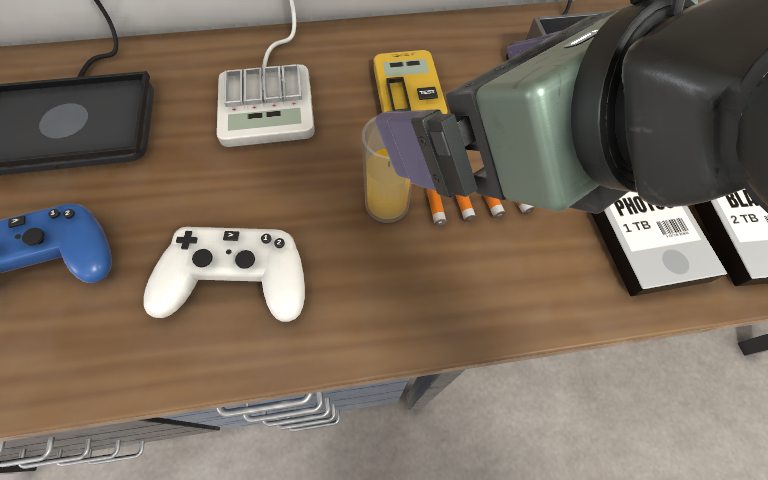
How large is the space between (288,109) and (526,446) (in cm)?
105.1

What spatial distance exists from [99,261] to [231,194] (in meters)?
0.157

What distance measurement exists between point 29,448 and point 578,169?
1.088m

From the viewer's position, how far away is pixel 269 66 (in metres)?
0.619

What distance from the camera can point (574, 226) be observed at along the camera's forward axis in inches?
19.96

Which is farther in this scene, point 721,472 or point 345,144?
point 721,472

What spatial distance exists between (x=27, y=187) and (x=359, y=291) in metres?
0.434

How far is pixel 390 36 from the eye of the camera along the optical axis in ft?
2.147

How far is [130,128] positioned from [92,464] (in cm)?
87.1

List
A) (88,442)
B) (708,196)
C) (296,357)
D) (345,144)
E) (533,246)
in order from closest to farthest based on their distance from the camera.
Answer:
(708,196), (296,357), (533,246), (345,144), (88,442)

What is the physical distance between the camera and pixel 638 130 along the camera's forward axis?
13.6cm

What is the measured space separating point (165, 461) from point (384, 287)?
0.991 meters

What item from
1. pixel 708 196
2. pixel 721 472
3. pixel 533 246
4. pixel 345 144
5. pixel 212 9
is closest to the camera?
pixel 708 196

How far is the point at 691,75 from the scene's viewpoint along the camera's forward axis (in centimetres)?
11.7

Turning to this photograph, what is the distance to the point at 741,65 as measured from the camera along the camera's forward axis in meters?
0.114

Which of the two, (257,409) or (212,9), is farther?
(212,9)

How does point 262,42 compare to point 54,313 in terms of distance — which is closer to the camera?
point 54,313

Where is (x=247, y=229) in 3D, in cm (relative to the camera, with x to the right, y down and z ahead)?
(-15.0, -1.2, 46.0)

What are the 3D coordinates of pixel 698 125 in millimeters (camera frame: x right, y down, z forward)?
(91, -33, 121)

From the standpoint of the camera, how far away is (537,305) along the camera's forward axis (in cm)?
46.1

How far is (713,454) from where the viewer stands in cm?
112.0

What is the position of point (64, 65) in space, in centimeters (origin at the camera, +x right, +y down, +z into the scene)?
(-46.8, -25.6, 61.2)

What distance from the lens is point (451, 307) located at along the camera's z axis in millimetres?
458
